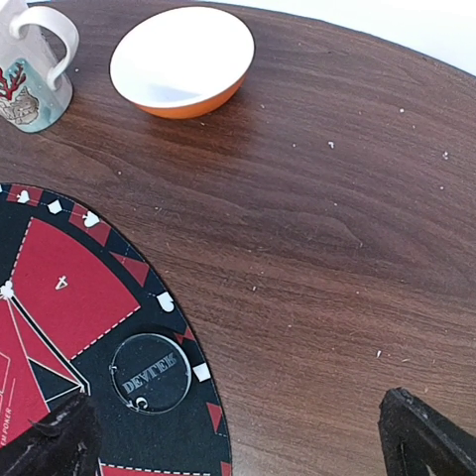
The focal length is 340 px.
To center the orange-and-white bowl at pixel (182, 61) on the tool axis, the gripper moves 4.9 centimeters to the left and 12.2 centimeters up.
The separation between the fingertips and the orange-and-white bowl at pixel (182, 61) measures 28.5 centimeters.
